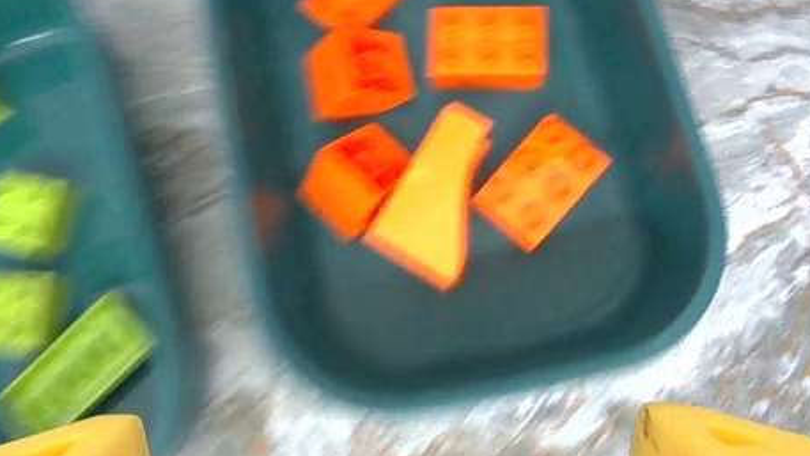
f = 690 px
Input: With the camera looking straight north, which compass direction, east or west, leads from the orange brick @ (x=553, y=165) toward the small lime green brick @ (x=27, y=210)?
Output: west
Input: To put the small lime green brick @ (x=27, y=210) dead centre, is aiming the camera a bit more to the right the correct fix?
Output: no
